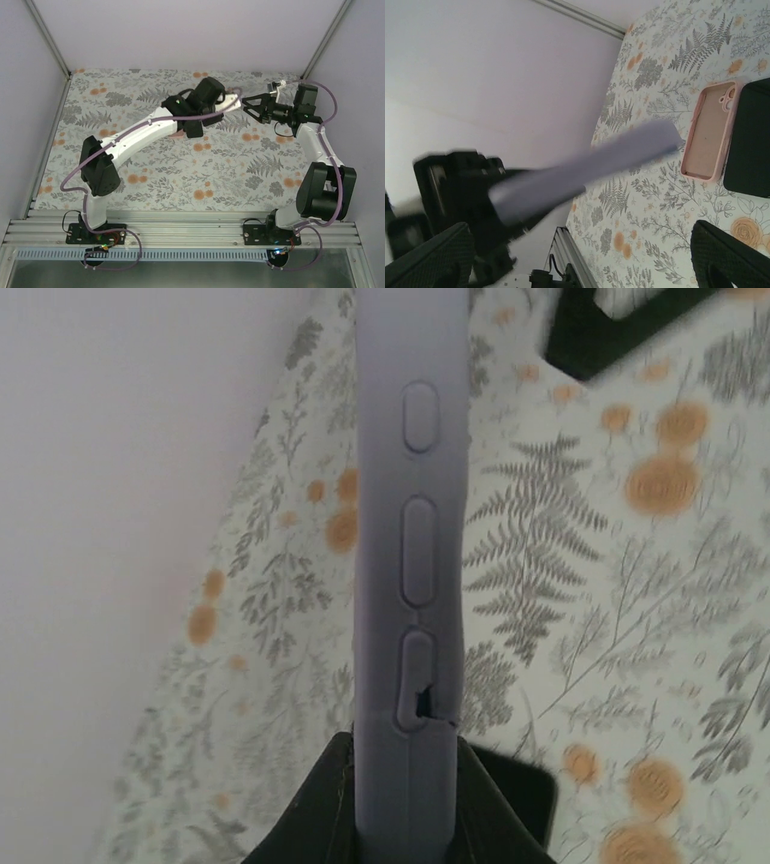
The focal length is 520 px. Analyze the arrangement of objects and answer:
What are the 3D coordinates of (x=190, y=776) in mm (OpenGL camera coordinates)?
(-174, -180, -466)

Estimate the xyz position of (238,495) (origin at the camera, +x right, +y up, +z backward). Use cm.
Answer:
(-14.7, 8.1, -52.7)

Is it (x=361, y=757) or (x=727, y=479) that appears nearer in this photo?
(x=361, y=757)

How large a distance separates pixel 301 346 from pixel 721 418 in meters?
0.392

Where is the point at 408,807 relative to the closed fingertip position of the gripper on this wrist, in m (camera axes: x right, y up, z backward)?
(0.000, 0.006, 0.032)

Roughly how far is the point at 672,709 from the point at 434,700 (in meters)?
0.273

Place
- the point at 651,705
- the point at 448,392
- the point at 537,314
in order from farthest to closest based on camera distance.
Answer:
1. the point at 537,314
2. the point at 651,705
3. the point at 448,392

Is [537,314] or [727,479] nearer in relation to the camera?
[727,479]

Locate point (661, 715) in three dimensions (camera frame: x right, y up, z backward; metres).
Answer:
(0.153, -0.078, -0.284)

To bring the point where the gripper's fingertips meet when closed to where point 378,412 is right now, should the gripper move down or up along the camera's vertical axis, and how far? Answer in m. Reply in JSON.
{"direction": "up", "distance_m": 0.053}

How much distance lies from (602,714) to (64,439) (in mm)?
433

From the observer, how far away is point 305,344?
528mm

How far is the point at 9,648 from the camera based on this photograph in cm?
41.5

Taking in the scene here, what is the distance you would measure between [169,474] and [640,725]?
1.411 ft

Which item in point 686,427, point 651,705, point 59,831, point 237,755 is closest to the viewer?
point 651,705

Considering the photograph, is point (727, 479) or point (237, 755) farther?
point (237, 755)

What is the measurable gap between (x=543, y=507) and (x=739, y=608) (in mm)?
129

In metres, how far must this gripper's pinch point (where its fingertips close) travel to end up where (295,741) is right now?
0.341

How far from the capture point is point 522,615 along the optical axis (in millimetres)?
341

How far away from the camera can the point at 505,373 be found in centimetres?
39.2

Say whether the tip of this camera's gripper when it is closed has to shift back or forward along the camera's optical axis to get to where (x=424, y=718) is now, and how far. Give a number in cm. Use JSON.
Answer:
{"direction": "back", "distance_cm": 3.2}

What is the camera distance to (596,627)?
1.030 ft

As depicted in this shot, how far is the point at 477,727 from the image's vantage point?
0.338m

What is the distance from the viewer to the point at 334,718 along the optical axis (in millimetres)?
399

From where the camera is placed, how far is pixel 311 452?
0.484 meters

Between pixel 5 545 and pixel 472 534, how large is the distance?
35.0 cm

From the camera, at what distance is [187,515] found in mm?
504
